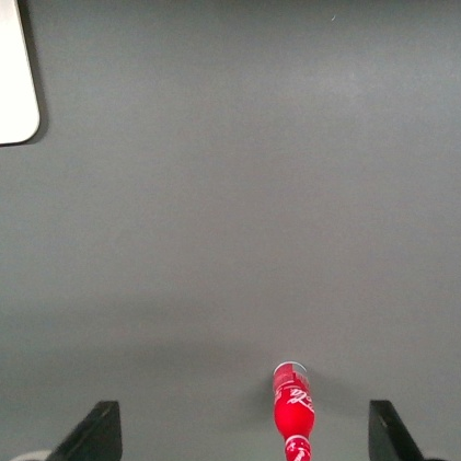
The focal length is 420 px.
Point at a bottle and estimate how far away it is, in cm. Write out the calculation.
Location: (295, 415)
Opposite edges: (274, 415), (313, 414)
Size in the image = sqrt((313 - 274)^2 + (415 - 414)^2) = 39 px
Real size: about 5.0 cm
Depth = focal length * real size / size in the image = 420 * 5.0 / 39 = 53.8 cm
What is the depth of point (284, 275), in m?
0.607
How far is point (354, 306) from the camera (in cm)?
62.0
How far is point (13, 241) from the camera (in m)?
0.590
